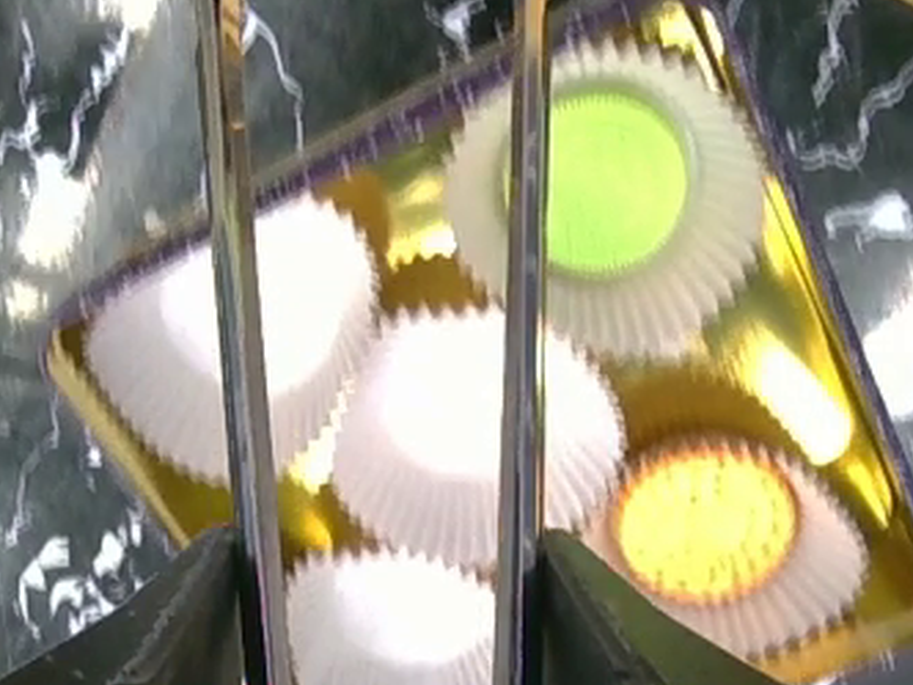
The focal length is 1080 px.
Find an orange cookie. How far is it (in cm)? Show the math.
Pixel: (705, 521)
Edge pixels: (616, 540), (795, 510)
Apparent size = sqrt((795 - 616)**2 + (540 - 510)**2) = 181 px
Real size ~ 4.8 cm
Depth = focal length * real size / apparent size = 1080 * 4.8 / 181 = 28.6 cm
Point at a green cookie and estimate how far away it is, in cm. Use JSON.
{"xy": [603, 185], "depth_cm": 26.2}
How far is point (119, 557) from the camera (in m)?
0.34
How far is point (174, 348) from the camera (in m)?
0.28
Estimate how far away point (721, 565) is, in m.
0.30
